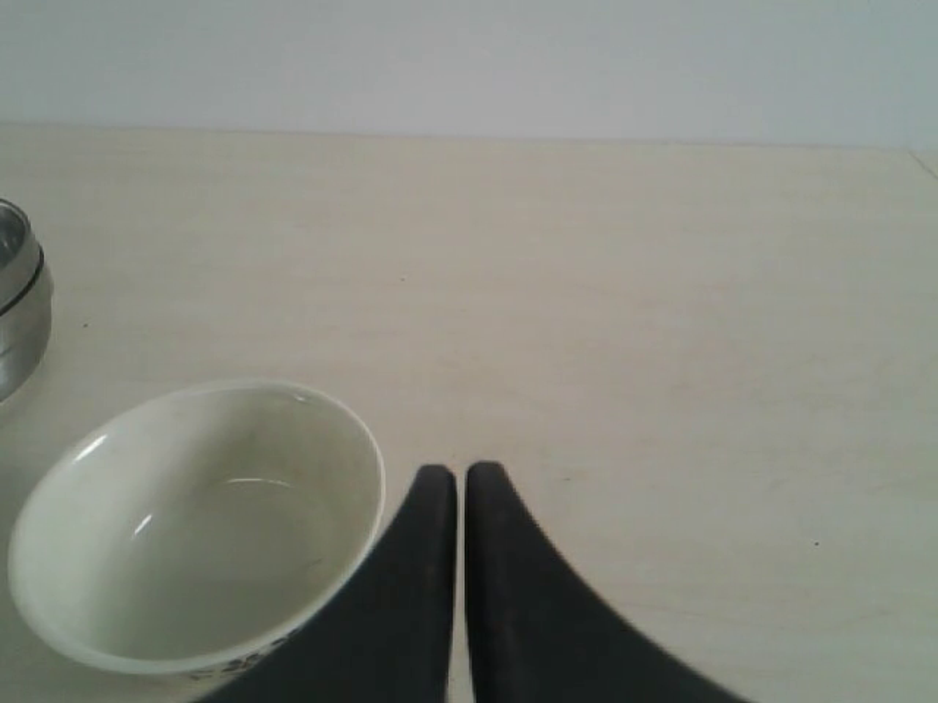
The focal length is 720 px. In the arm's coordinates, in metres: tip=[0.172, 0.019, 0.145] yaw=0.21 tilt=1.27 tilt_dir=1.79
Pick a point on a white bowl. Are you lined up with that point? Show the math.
White bowl: at (200, 525)
Spot straight below the gripper: below the image
Gap right in the image ≈ -0.110 m
Gap up in the image ≈ 0.117 m
Image right, in the arm's axes = (cos(yaw), sin(yaw)) = (cos(0.21), sin(0.21)) = (0.978, 0.208)
Image up, in the arm's axes = (-sin(yaw), cos(yaw)) = (-0.208, 0.978)
Move = gap right × image right + gap up × image up = -0.110 × (0.978, 0.208) + 0.117 × (-0.208, 0.978) = (-0.132, 0.092) m
New position = tip + move = (0.172, 0.019) + (-0.132, 0.092) = (0.040, 0.111) m
Length of the move = √((-0.132)² + 0.092²) = 0.161 m
Lined up (within 0.02 m)? 0.161 ≥ 0.02, so no
